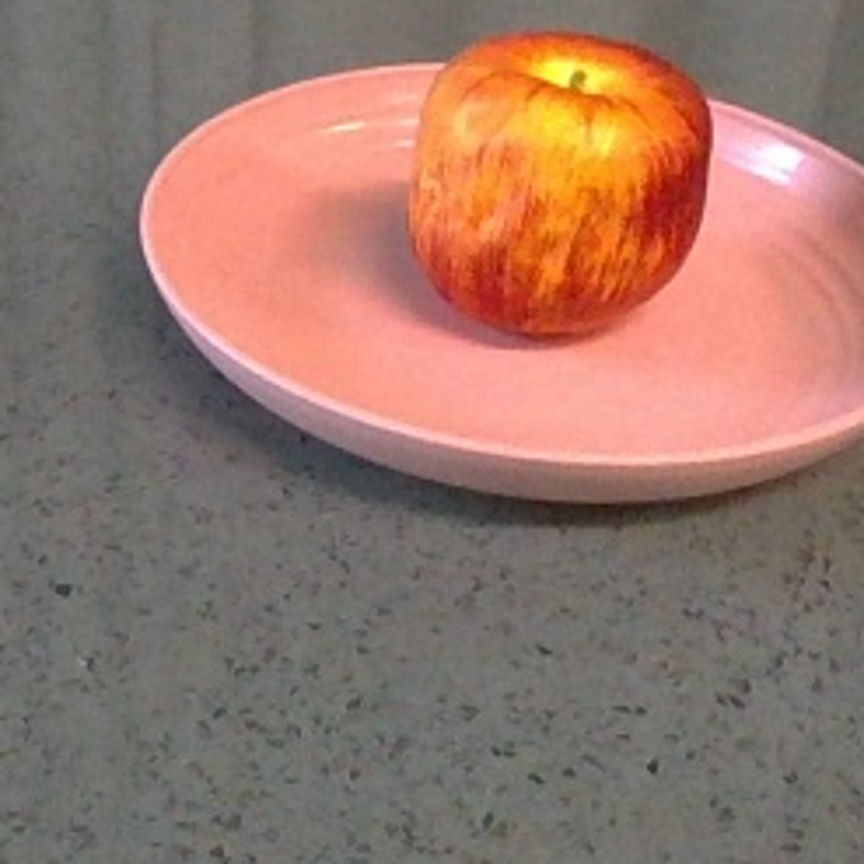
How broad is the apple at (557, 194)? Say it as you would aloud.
Six centimetres.
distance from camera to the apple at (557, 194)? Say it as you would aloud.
Thirty centimetres.
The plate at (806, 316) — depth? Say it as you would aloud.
Thirty-four centimetres.
